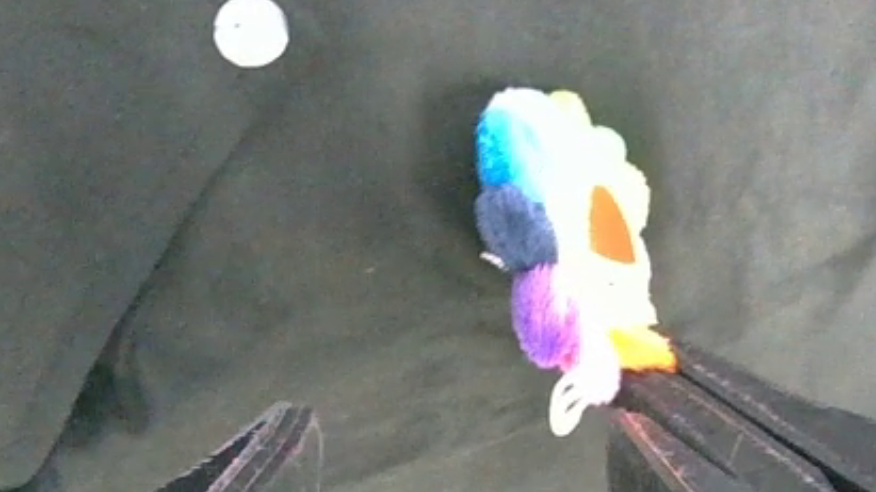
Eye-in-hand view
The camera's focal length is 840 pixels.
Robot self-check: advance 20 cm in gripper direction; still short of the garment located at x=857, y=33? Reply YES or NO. NO
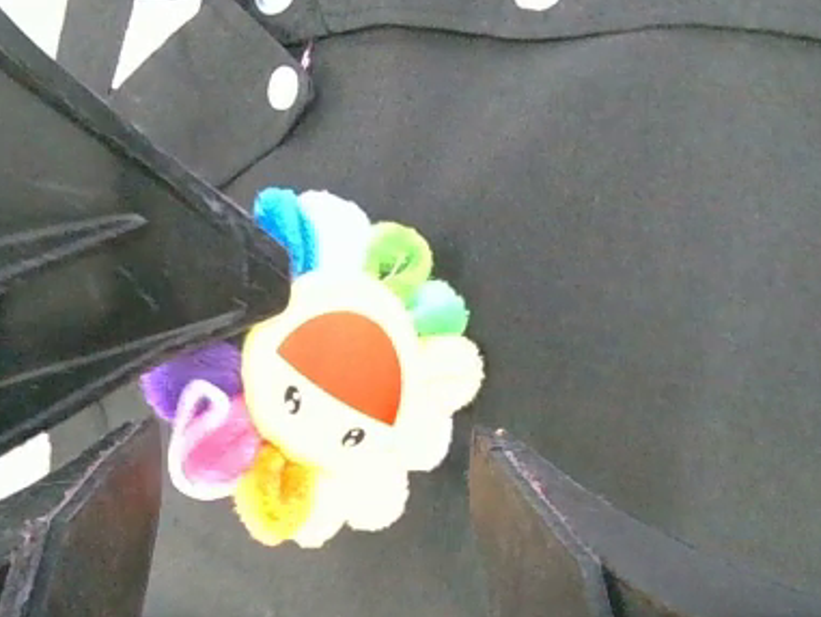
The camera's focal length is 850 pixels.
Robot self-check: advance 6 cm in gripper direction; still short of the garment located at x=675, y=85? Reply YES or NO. YES
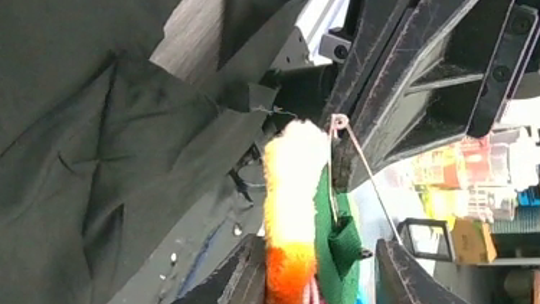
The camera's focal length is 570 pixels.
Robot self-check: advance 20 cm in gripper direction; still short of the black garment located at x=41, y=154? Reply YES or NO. NO
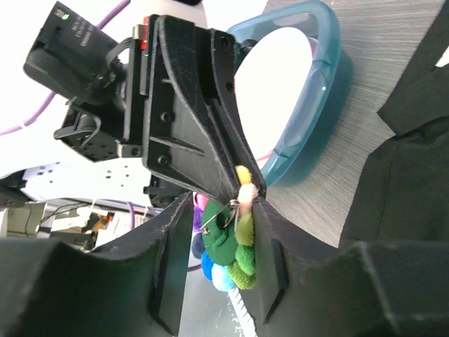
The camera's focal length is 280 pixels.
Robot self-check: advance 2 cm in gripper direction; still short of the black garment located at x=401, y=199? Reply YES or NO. YES
